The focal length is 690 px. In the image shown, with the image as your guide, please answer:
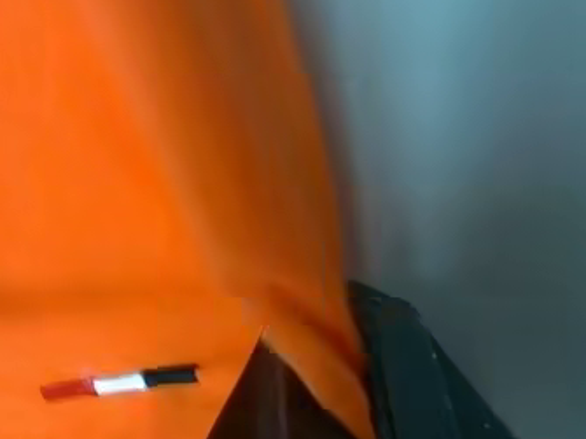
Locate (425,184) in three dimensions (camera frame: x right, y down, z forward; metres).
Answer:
(0.017, -0.005, 0.092)

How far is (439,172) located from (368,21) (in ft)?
0.069

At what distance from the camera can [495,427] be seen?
0.067 m

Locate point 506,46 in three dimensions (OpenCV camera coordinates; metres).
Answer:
(0.025, -0.021, 0.085)

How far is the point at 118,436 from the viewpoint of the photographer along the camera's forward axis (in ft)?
0.379

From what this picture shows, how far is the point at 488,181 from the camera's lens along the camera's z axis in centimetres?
8.9

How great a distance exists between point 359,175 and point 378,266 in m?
0.013

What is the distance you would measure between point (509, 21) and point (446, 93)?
0.011 meters

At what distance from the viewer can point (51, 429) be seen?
0.398ft

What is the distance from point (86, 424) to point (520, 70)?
8.9 centimetres

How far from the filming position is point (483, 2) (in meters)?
0.085

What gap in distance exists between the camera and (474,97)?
3.45 inches

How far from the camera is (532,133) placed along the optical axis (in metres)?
0.086

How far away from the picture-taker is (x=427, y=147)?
0.091 m

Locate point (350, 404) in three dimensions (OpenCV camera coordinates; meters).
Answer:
(0.006, 0.018, 0.067)

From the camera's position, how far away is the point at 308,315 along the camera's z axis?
2.90 inches

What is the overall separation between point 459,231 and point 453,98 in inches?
0.67
